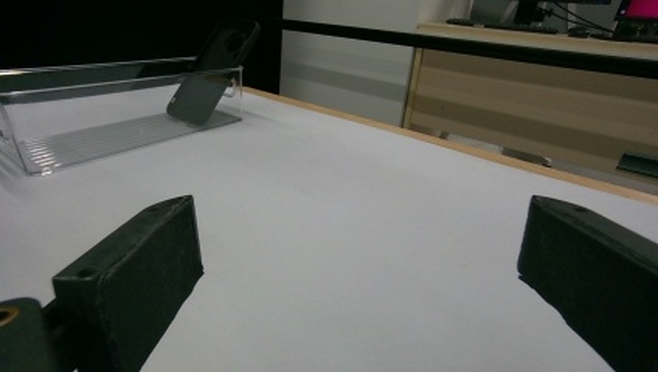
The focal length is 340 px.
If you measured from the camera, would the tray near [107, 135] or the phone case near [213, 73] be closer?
The tray

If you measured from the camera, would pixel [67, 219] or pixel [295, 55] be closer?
Pixel [67, 219]

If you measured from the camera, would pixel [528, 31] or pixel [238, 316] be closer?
Pixel [238, 316]

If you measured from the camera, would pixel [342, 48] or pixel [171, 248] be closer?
Pixel [171, 248]

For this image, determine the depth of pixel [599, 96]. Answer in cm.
About 112.4 centimetres

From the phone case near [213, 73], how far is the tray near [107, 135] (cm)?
About 14.0 centimetres

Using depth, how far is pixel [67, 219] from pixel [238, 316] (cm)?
About 16.5 centimetres

